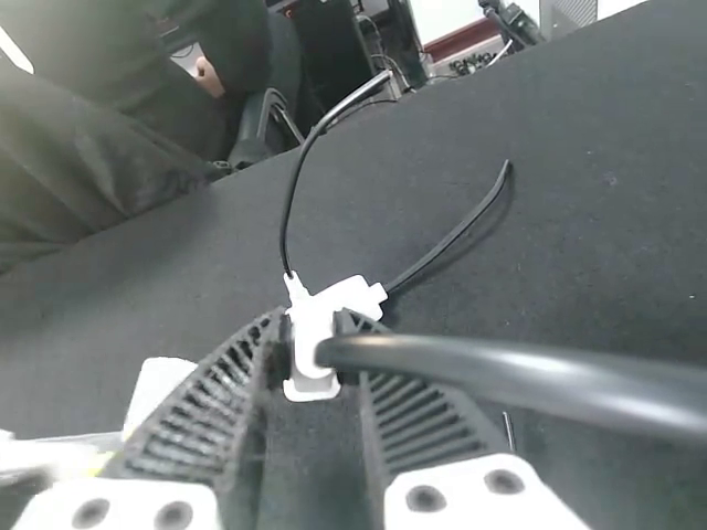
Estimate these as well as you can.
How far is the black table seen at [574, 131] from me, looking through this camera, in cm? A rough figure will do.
That's 33 cm.
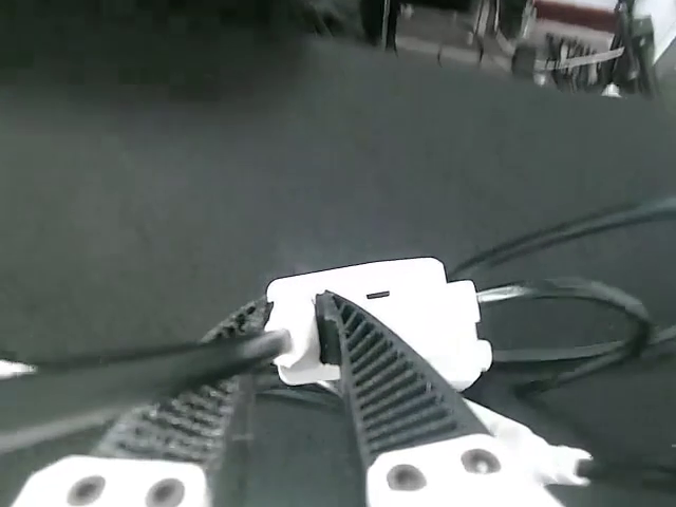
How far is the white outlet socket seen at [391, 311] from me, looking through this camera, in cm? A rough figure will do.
That's 14 cm.
